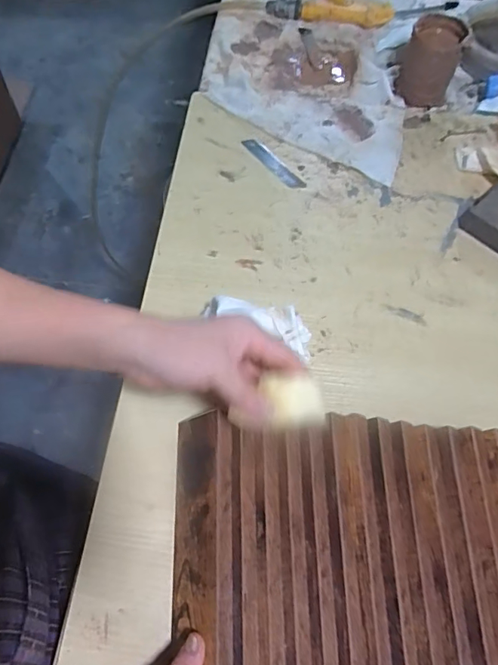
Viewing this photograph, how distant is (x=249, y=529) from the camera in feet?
1.179

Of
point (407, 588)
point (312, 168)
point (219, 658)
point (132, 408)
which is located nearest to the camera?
point (219, 658)

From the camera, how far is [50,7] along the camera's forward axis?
7.511 ft

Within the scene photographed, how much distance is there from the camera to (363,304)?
1.720 feet

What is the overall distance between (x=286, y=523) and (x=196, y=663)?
124mm

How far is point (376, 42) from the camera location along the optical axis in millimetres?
731

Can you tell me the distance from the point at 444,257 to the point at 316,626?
1.335ft

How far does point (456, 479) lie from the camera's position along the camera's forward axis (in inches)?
15.44

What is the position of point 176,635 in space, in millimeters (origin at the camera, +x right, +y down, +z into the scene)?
(-59, 248, 347)

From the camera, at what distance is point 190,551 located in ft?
1.205

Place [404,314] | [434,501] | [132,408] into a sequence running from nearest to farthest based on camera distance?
[434,501] < [132,408] < [404,314]

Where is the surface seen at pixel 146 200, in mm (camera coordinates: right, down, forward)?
(-395, -488, 1822)

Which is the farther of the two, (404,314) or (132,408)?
(404,314)

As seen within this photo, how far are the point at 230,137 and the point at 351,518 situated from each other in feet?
1.571

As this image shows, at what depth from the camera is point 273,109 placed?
0.648m

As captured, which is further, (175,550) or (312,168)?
(312,168)

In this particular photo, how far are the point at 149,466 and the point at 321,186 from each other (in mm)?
388

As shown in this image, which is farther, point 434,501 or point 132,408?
point 132,408

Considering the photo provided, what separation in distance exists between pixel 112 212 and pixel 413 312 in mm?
1482

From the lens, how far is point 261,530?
0.359 meters

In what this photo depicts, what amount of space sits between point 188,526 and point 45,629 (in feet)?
0.465

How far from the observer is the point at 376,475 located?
15.18 inches

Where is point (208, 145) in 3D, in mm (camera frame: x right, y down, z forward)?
(-54, -228, 618)
